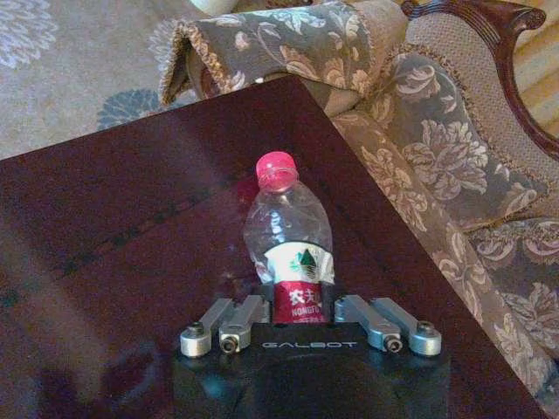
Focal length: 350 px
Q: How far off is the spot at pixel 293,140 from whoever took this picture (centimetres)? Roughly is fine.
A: 34cm from the camera.
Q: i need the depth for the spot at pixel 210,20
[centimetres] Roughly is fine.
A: Estimated at 71cm.
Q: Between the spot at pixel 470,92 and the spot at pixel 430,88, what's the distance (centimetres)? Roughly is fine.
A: 16cm
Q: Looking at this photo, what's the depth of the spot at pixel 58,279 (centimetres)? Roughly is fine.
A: 19cm.
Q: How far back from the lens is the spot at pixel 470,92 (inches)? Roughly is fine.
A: 45in.
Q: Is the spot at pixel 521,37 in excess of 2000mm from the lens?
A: no
